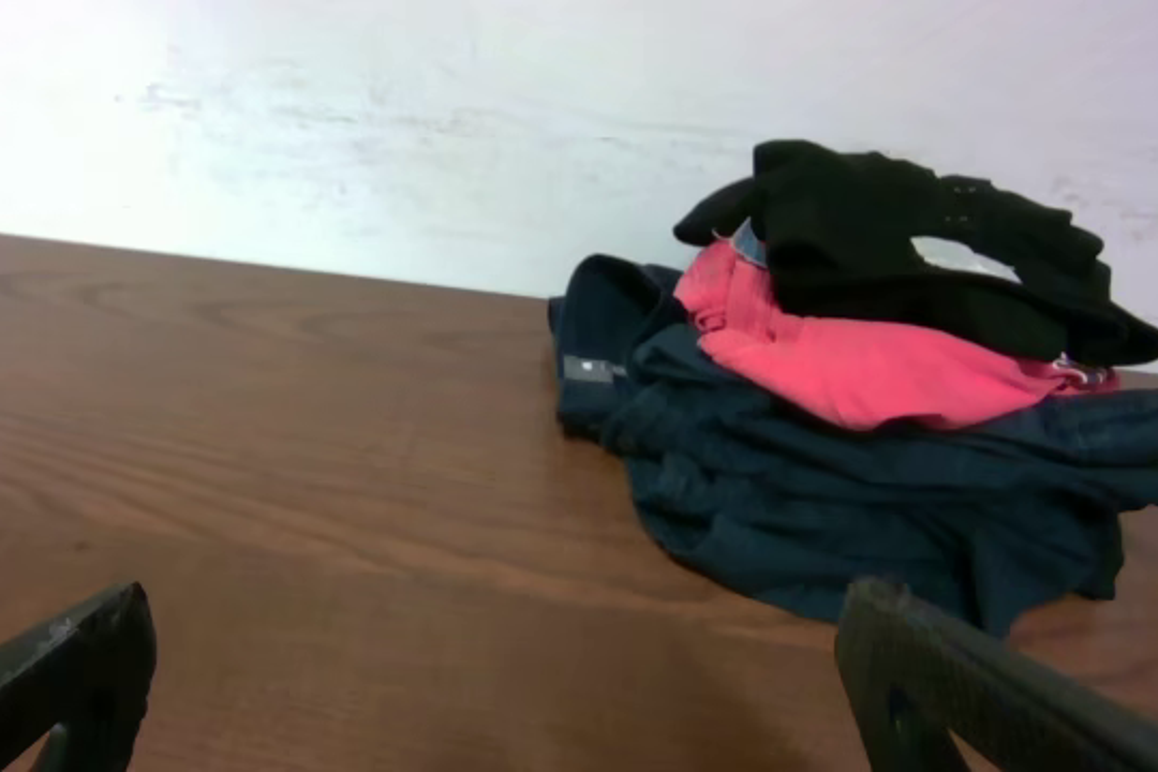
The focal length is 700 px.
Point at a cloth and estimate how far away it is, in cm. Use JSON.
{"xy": [869, 374], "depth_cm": 32.6}
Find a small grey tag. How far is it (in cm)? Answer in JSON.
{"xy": [592, 372], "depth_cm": 42.3}
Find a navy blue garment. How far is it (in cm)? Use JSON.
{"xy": [798, 505], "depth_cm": 34.2}
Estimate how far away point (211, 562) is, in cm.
33.0
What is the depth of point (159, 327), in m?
0.539
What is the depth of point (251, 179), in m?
0.622
